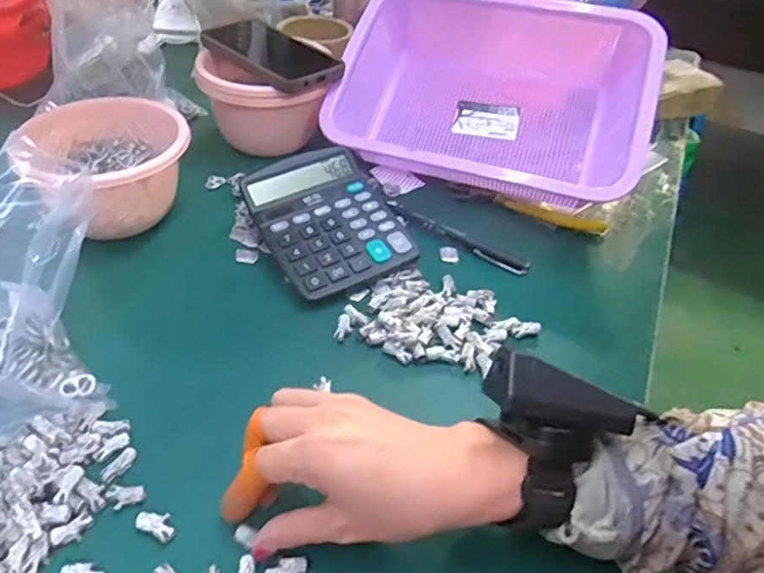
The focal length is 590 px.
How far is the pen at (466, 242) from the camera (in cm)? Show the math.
Edges: (389, 207), (526, 272)
Actual span across the line of sight ~ 14.5 cm
Span in pixels = sqrt((526 - 389)**2 + (272 - 207)**2) = 152 px
Depth = focal length * actual span / span in pixels = 590 * 14.5 / 152 = 56.3 cm
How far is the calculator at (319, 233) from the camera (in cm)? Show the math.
Edges: (290, 156), (353, 291)
Actual span across the line of sight ~ 13.5 cm
Span in pixels = sqrt((353 - 290)**2 + (291 - 156)**2) = 149 px
Depth = focal length * actual span / span in pixels = 590 * 13.5 / 149 = 53.5 cm
